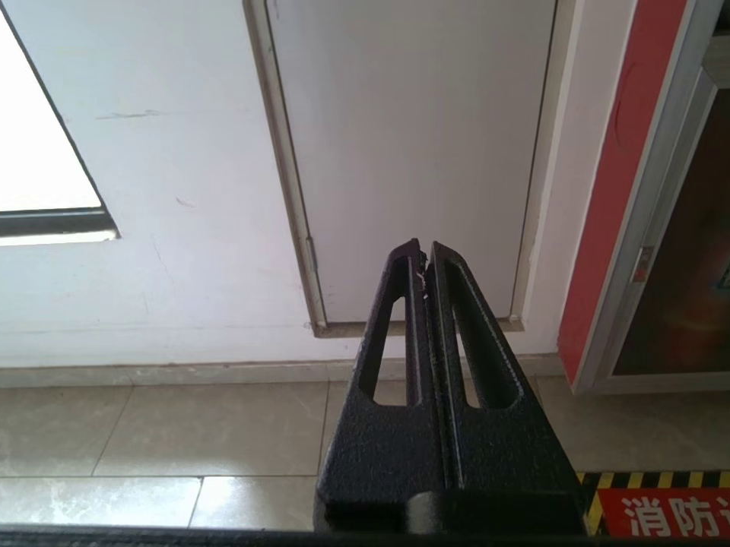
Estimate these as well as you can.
Ranking point column 617, row 361 and the floor at pixel column 121, row 434 by distance from the camera, which comes out farther?
The more distant is the floor at pixel column 121, row 434.

What's the distance from my viewpoint to point column 278, row 509?
Maybe 47.5 in.

Could you estimate how far point column 392, row 186 is from the camera?
It's 43.1 in away.

please estimate depth for point column 211, row 172
I'd estimate 41.7 in.

Let me check the distance from point column 135, row 200 to the floor at pixel column 121, row 434.
Just about 27.5 in.

Checking: how far is point column 135, row 200 from my camera right now?
The depth is 43.9 in.

depth from camera for point column 15, row 148
Its depth is about 44.5 in.

